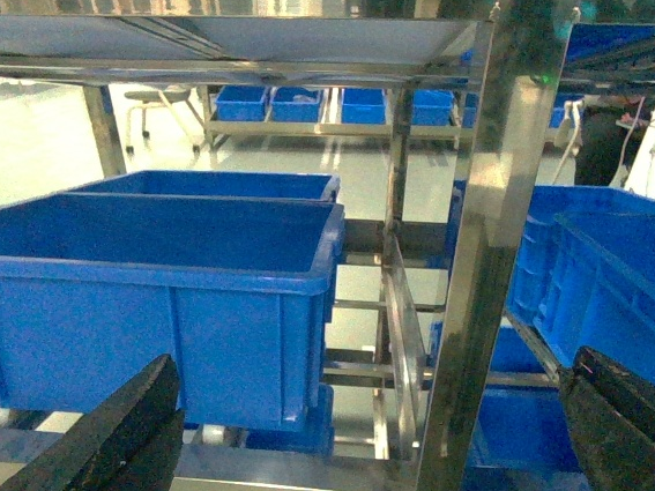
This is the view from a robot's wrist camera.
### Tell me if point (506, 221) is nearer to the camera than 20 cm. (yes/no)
No.

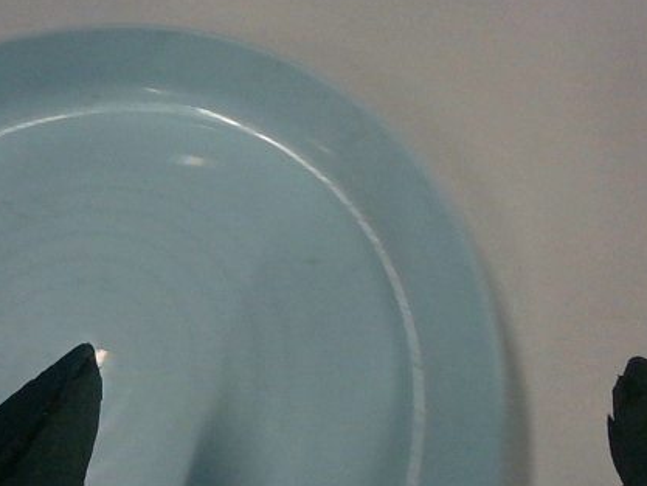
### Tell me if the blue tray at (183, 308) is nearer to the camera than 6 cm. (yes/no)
No.

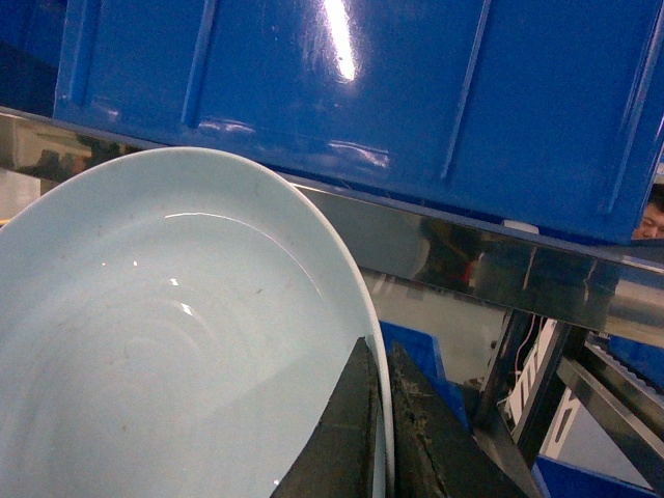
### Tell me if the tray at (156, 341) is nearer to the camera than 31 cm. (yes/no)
Yes.

